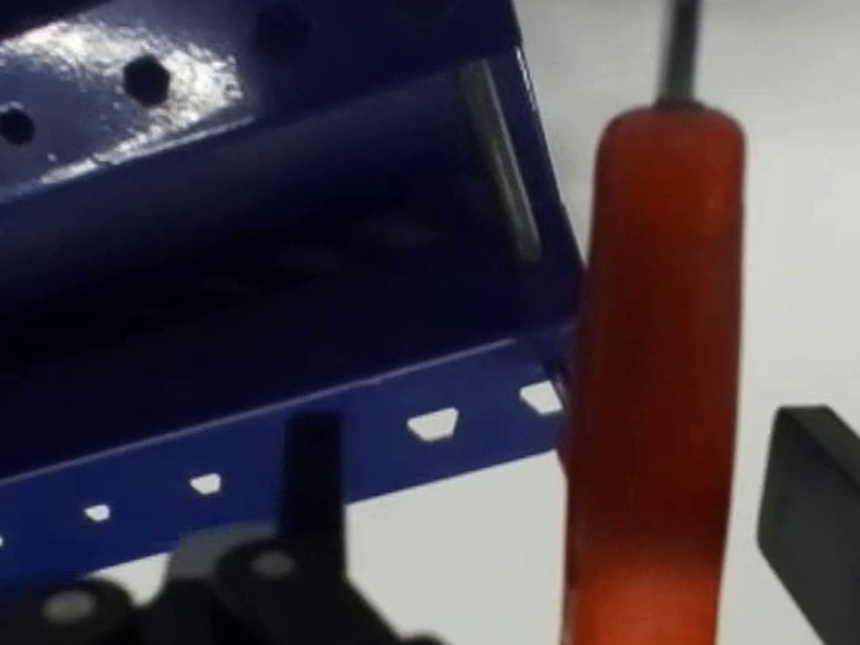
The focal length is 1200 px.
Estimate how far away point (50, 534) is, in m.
0.236
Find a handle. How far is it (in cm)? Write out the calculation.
Pixel: (652, 432)
Edge pixels: (567, 413), (734, 425)
Size in the image = √((734 - 567)² + (425 - 413)²) = 167 px
Actual size ≈ 2.2 cm
Depth = focal length × actual size / size in the image = 1200 × 2.2 / 167 = 15.8 cm
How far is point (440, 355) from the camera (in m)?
0.218
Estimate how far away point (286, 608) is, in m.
0.113
